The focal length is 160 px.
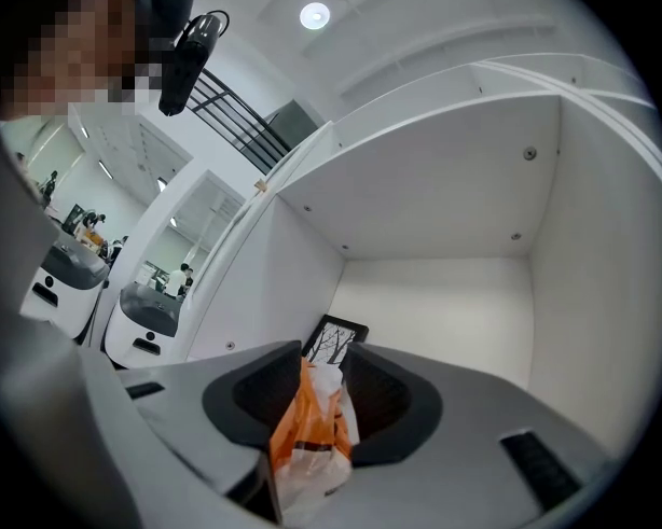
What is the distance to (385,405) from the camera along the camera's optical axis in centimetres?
6.5

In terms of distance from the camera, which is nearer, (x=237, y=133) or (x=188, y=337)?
(x=188, y=337)

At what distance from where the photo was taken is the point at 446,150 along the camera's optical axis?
0.111 metres

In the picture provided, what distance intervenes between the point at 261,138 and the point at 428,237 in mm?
2779

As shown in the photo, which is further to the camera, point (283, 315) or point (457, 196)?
point (283, 315)

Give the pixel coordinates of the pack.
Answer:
[312, 439]

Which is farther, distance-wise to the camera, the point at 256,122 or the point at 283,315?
the point at 256,122

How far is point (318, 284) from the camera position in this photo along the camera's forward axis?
32.6cm

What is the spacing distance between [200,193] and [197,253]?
3808 mm

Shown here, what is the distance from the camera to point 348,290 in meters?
0.339

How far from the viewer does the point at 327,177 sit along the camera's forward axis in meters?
0.195

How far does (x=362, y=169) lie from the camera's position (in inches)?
6.60

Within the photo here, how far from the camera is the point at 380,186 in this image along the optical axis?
0.590 ft

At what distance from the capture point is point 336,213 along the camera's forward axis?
0.834ft

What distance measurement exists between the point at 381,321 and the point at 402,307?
43 millimetres

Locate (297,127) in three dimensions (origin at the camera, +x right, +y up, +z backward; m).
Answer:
(-0.609, 2.473, -2.362)

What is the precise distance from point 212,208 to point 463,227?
3.025 m

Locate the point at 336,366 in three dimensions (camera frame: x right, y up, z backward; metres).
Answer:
(0.010, -0.168, -0.243)
